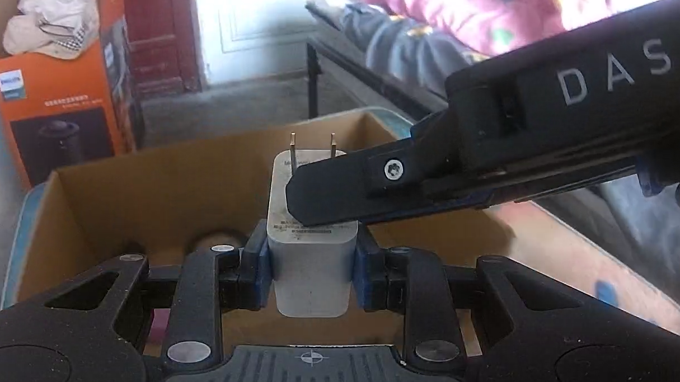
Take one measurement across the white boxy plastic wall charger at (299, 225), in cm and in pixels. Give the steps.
Actual span ≈ 2.6 cm
Endpoints: (267, 223), (357, 231)
Apparent span = √((357 − 267)² + (231 − 223)²) = 90 px
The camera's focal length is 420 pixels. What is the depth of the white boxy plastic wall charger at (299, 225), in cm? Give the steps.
Distance = focal length × actual span ÷ apparent span = 420 × 2.6 ÷ 90 = 12.1 cm
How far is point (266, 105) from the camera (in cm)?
188.1
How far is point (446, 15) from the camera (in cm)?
89.2
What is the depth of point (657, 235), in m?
0.326
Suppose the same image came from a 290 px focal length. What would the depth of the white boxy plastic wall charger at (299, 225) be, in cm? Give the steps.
Distance = focal length × actual span ÷ apparent span = 290 × 2.6 ÷ 90 = 8.4 cm
